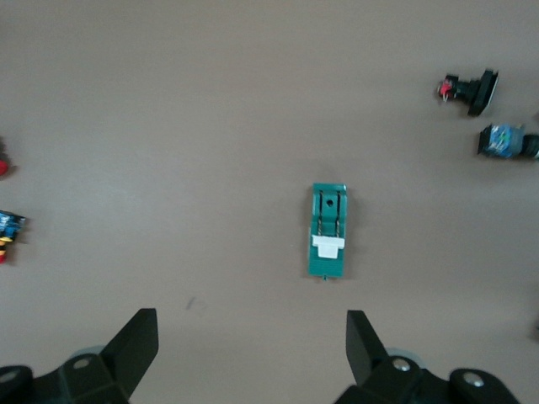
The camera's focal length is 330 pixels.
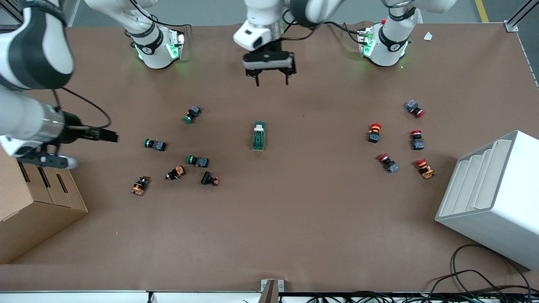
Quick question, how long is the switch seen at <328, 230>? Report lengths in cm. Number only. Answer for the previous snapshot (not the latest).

12.1

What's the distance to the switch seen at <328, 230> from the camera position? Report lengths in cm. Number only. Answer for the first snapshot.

40.7

